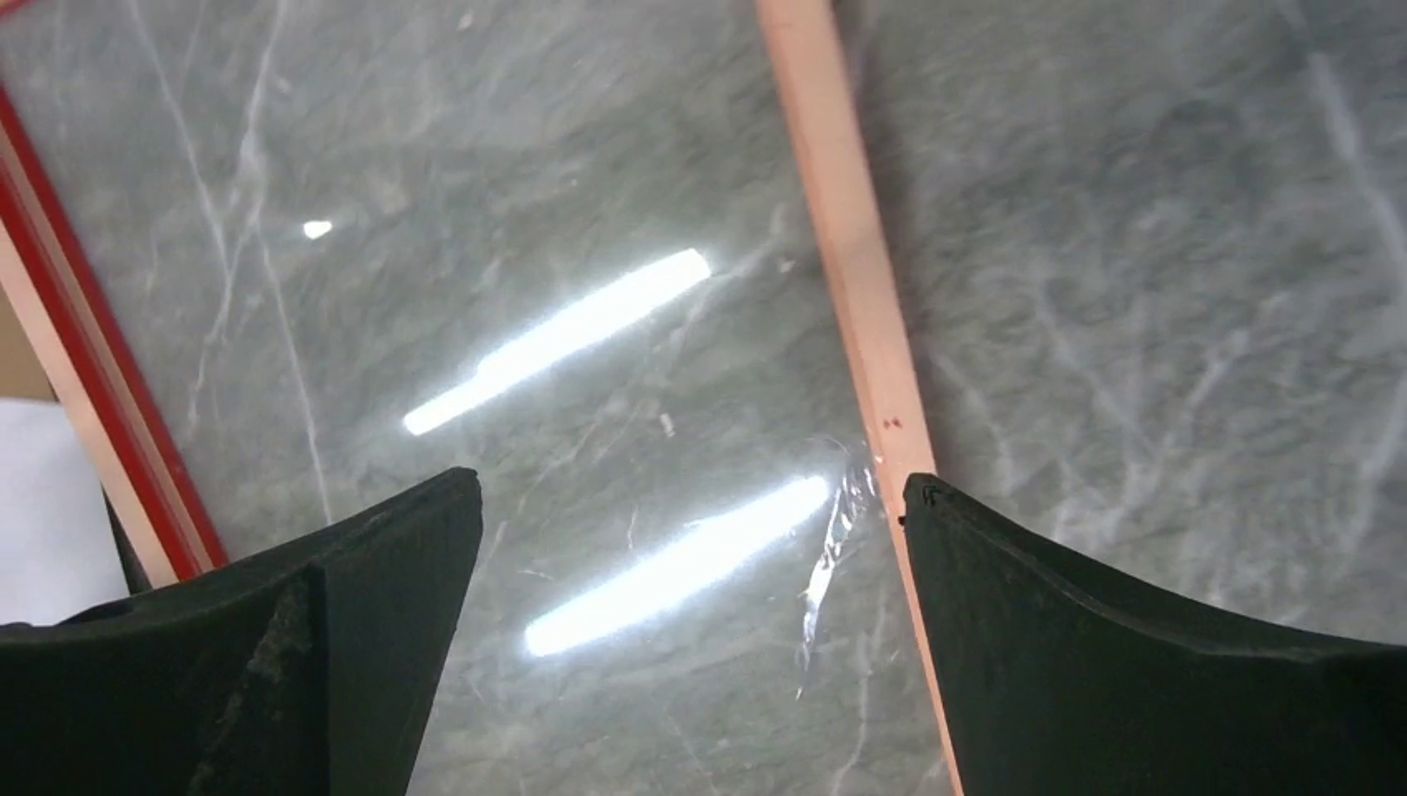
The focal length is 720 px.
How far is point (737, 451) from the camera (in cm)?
26.4
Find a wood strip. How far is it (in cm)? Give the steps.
Position in the image: (861, 335)
Edges: (858, 398), (916, 383)
Size in the image = √((916 − 858)² + (398 − 383)²) = 60 px
True size ≈ 2.0 cm
Depth = focal length × true size / size in the image = 720 × 2.0 / 60 = 24.0 cm
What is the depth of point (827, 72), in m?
0.207
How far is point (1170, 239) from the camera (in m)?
0.217
